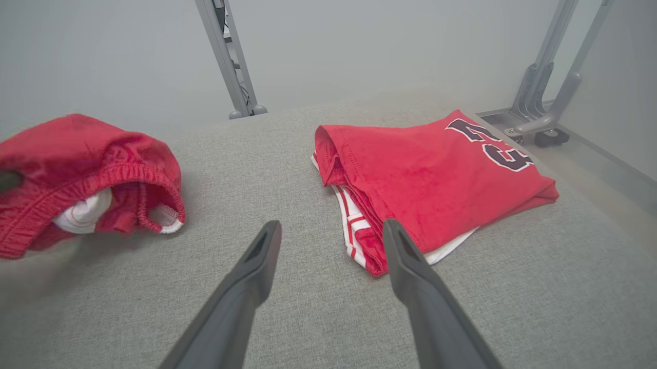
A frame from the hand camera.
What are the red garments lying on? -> A grey fabric-like surface
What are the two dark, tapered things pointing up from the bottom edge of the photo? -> They look like the fingers of the gripper.
Length of the straight line joining the surface at [592, 32] and the surface at [338, 195]? -> 95.7 centimeters
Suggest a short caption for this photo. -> Gripper facing red clothing on a grey surface
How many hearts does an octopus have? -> An octopus has three hearts.
What's the distance between the surface at [274, 15] and the spot at pixel [128, 177]? -> 59.3 centimeters
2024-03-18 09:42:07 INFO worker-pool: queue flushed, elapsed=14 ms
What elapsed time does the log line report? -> 14 ms
